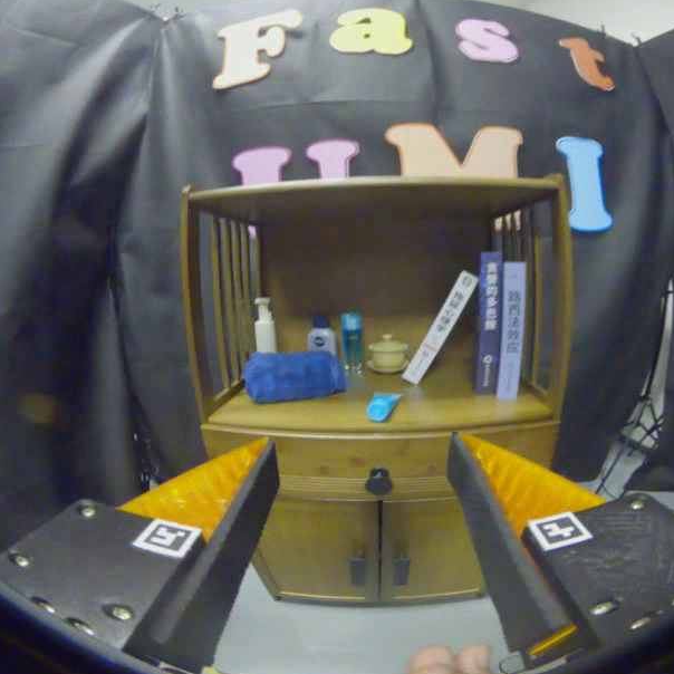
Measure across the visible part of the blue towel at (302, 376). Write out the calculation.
Actual size ≈ 17.1 cm
Edges: (244, 378), (344, 376)
Size in the image = √((344 − 244)² + (378 − 376)²) = 100 px
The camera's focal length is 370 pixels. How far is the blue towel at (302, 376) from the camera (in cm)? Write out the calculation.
Depth = focal length × actual size / size in the image = 370 × 17.1 / 100 = 63.3 cm
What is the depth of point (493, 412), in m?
0.512
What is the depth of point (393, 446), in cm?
47.8
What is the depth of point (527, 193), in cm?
49.4
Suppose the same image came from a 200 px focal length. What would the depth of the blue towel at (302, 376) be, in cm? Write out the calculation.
Depth = focal length × actual size / size in the image = 200 × 17.1 / 100 = 34.2 cm
